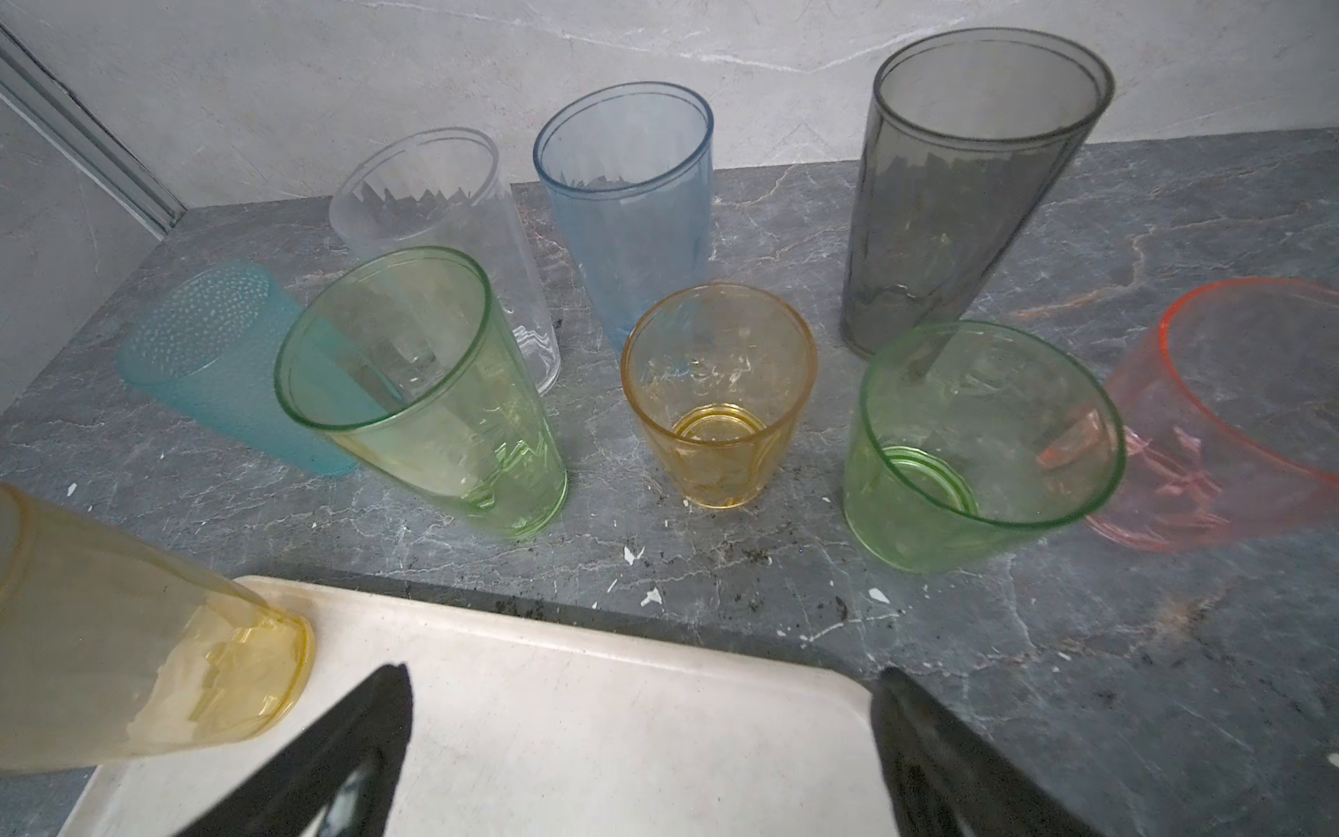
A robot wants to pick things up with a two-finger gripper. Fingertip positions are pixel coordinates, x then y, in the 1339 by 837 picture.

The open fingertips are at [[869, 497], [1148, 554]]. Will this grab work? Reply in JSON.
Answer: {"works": false, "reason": "finger_hits_object"}

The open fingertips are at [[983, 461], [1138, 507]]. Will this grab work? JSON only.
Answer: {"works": true}

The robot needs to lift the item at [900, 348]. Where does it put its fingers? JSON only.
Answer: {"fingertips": [[830, 471], [1089, 523]]}

